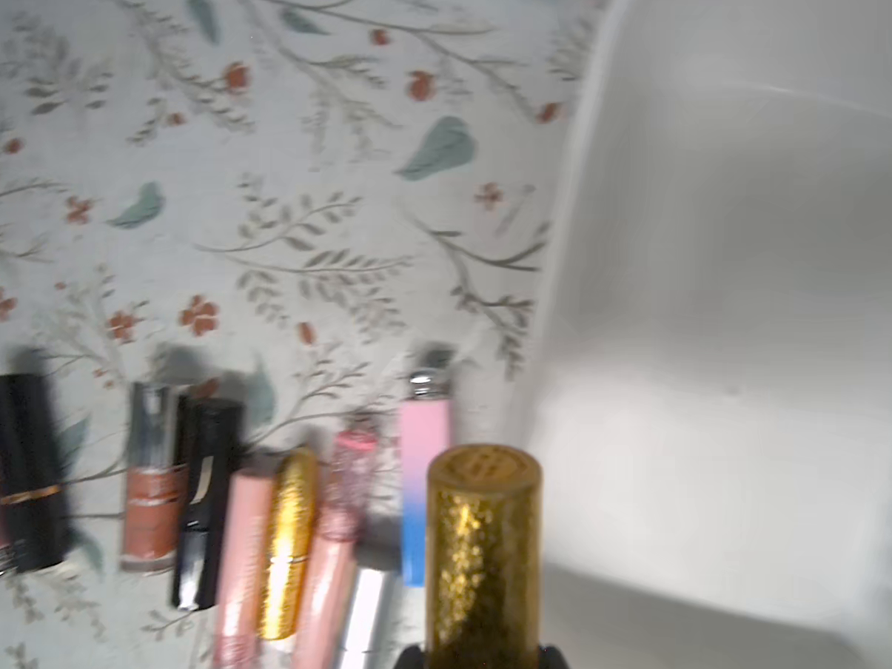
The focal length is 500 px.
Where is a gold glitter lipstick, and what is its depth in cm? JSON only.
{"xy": [482, 505], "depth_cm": 7.3}
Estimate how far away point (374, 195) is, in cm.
20.7
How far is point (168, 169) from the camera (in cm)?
21.2
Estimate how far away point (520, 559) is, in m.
0.08
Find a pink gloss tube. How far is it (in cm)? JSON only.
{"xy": [354, 456], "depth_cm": 20.8}
